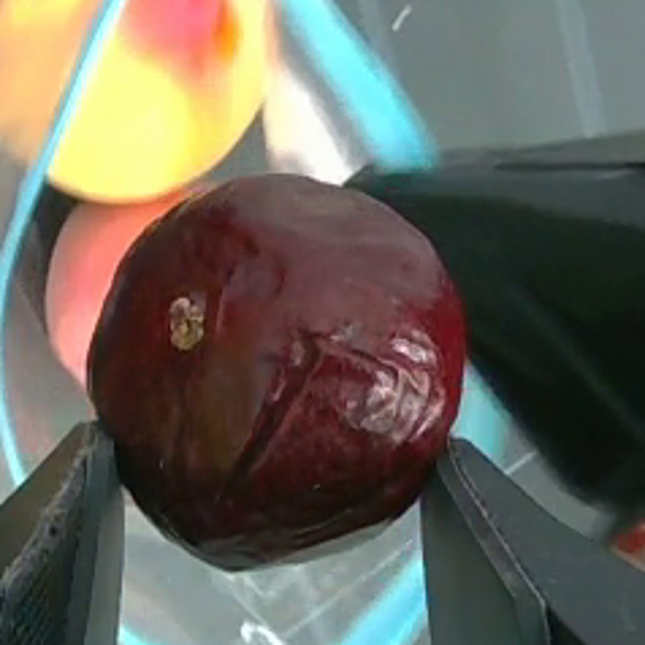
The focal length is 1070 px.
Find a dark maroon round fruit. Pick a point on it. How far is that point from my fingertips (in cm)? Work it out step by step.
Where the fingertips would meet: pixel (276, 459), depth ≈ 14.9 cm
Dark maroon round fruit: pixel (277, 361), depth ≈ 12.6 cm
Ahead = object depth − fingertip depth = 12.6 − 14.9 = -2.3 cm
Right of the fingertips ≈ 0.1 cm
Down from the fingertips ≈ -1.4 cm
Total distance = √(ahead² + right² + down²) = √((-2.3)² + 0.1² + (-1.4)²) = 2.7 cm
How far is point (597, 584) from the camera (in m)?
0.089
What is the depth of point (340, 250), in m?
0.131
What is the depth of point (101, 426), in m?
0.140
